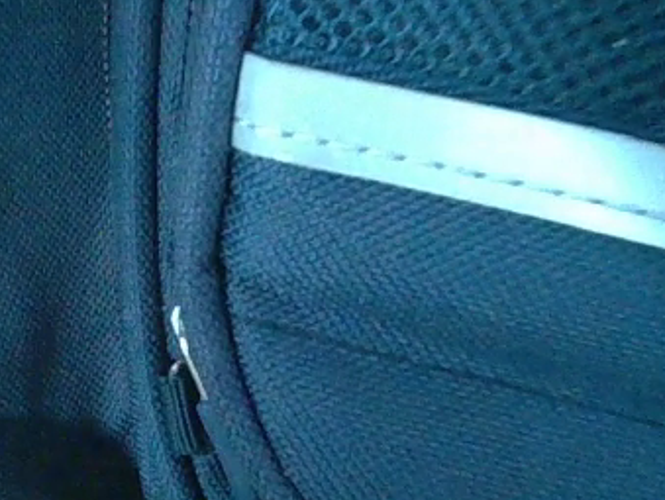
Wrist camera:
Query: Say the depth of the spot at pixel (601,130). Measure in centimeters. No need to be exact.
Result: about 8cm
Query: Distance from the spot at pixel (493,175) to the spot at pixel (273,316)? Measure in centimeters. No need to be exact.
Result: about 3cm
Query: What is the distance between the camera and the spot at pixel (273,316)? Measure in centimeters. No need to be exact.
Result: about 9cm
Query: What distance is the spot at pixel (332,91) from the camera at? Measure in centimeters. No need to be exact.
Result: about 8cm
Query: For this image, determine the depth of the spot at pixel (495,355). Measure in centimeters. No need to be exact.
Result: about 9cm
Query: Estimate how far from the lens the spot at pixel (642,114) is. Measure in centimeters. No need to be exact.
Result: about 8cm
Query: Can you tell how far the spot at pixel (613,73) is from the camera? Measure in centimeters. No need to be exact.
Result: about 8cm
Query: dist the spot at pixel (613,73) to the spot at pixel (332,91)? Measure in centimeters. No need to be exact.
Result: about 3cm
